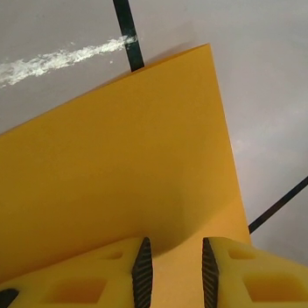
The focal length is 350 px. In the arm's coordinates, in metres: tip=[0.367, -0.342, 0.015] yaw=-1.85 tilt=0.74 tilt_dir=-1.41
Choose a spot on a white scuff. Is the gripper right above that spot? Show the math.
White scuff: pixel (50, 63)
Where the gripper would land: (163, 244)
Gap right in the picture ≈ -0.029 m
Gap up in the picture ≈ 0.051 m
Picture right, in the arm's axes = (cos(yaw), sin(yaw)) = (cos(-1.85), sin(-1.85)) = (-0.276, -0.961)
Picture up, in the arm's axes = (-sin(yaw), cos(yaw)) = (0.961, -0.276)
Move = gap right · picture right + gap up · picture up = -0.029 · (-0.276, -0.961) + 0.051 · (0.961, -0.276) = (0.057, 0.014) m
Target = tip + move = (0.367, -0.342) + (0.057, 0.014) = (0.424, -0.328) m
Distance to move = √(0.057² + 0.014²) = 0.059 m
Lined up (within 0.02 m)? 0.059 ≥ 0.02, so no
